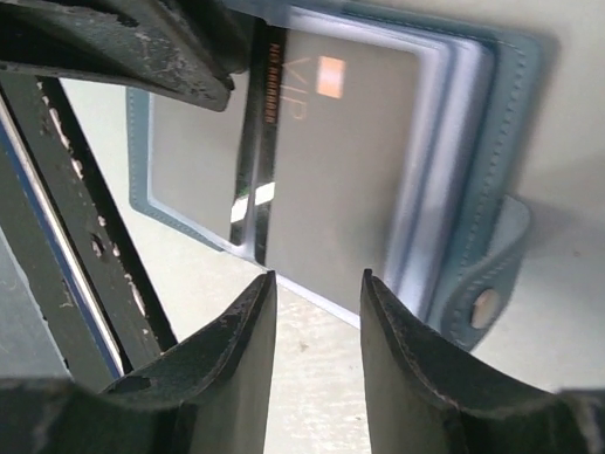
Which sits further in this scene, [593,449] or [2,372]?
[2,372]

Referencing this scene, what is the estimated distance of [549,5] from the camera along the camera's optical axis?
120mm

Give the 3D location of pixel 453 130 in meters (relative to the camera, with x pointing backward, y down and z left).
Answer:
(-0.134, -0.026, -0.041)

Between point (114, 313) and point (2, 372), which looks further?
point (2, 372)

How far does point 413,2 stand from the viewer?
0.139 metres

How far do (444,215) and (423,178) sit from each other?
1.2 centimetres

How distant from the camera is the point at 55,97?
267 millimetres

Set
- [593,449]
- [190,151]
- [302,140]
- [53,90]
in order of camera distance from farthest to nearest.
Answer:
[53,90]
[190,151]
[302,140]
[593,449]

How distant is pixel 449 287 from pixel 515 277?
0.019m

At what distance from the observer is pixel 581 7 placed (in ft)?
0.380

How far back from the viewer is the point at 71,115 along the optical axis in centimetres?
26.3

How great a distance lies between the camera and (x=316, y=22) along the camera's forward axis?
0.478ft

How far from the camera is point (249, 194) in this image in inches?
7.37

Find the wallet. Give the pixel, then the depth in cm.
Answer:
[514, 75], 12.8 cm

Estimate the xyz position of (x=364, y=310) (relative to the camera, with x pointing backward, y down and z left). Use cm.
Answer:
(-13.2, 2.2, -1.6)

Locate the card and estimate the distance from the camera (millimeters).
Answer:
[336, 169], 159 millimeters

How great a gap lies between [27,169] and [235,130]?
187 mm

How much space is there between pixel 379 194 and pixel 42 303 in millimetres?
281

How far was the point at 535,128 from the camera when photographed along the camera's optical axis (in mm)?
130
